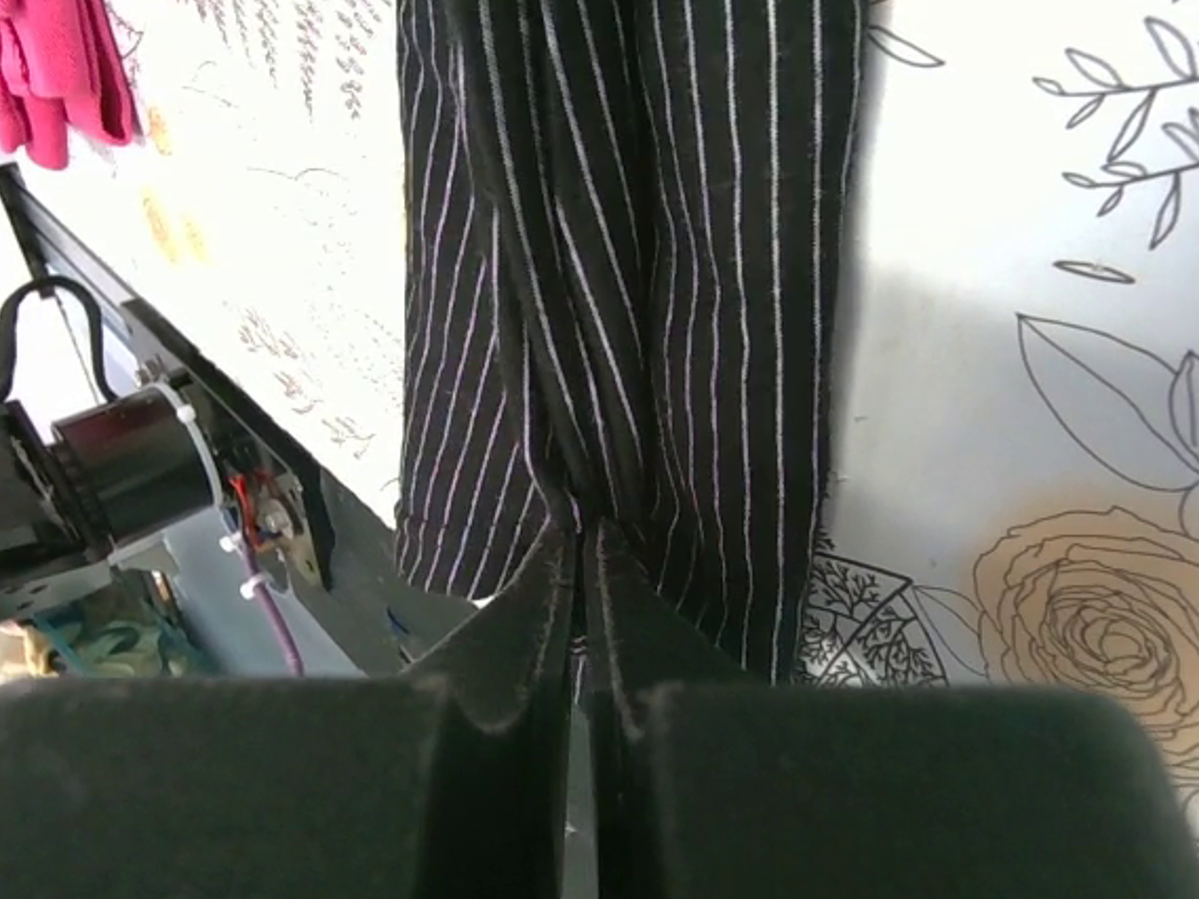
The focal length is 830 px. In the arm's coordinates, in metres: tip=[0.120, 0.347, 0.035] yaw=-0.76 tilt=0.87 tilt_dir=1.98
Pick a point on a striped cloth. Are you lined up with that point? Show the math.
Striped cloth: at (629, 89)
Where the gripper would land, going straight down: (664, 493)
Offset right in the picture: about -0.003 m
Offset up in the picture: about 0.074 m
Picture right, in the arm's axes = (cos(yaw), sin(yaw)) = (cos(-0.76), sin(-0.76)) = (0.725, -0.689)
Picture up, in the arm's axes = (-sin(yaw), cos(yaw)) = (0.689, 0.725)
Move = offset right * picture right + offset up * picture up = -0.003 * (0.725, -0.689) + 0.074 * (0.689, 0.725) = (0.049, 0.056) m
Target = tip + move = (0.120, 0.347) + (0.049, 0.056) = (0.169, 0.403) m
Distance to move = sqrt(0.049^2 + 0.056^2) = 0.074 m
Lined up (within 0.02 m)? 0.074 >= 0.02, so no
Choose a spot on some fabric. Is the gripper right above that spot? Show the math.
Fabric: at (15, 47)
Where the gripper would land, going straight down: (664, 493)
Offset right in the picture: about -0.293 m
Offset up in the picture: about 0.056 m
Picture right, in the arm's axes = (cos(yaw), sin(yaw)) = (cos(-0.76), sin(-0.76)) = (0.725, -0.689)
Picture up, in the arm's axes = (-sin(yaw), cos(yaw)) = (0.689, 0.725)
Move = offset right * picture right + offset up * picture up = -0.293 * (0.725, -0.689) + 0.056 * (0.689, 0.725) = (-0.174, 0.242) m
Target = tip + move = (0.120, 0.347) + (-0.174, 0.242) = (-0.054, 0.589) m
Distance to move = sqrt((-0.174)^2 + 0.242^2) = 0.298 m
Lined up (within 0.02 m)? 0.298 >= 0.02, so no
